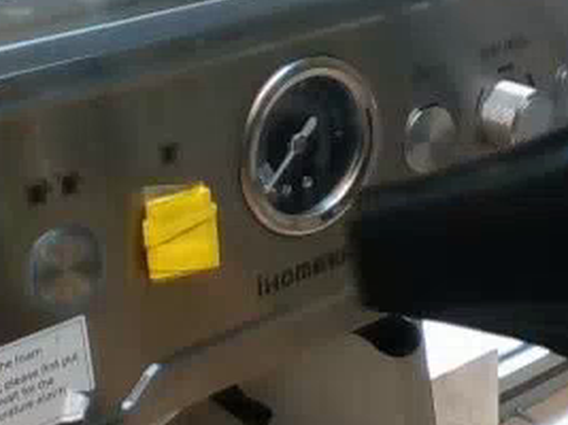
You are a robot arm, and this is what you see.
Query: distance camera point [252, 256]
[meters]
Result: 0.324 m
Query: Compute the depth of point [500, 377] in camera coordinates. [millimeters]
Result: 715 mm
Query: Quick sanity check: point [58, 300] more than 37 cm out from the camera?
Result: no
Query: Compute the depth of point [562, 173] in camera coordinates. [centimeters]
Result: 23.4 cm
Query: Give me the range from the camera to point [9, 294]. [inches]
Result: 11.0 in
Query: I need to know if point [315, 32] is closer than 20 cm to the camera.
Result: no
